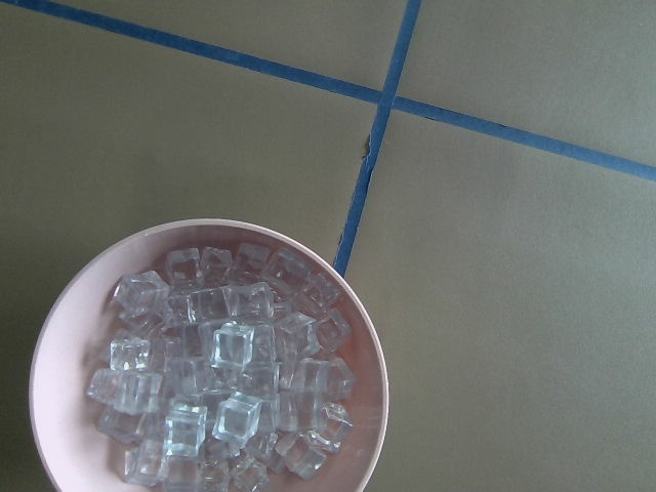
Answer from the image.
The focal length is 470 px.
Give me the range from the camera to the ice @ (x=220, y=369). 30.3 centimetres
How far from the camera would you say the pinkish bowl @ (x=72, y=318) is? 27.9 centimetres
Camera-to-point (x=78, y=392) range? 29.9 centimetres
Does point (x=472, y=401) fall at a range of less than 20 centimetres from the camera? No
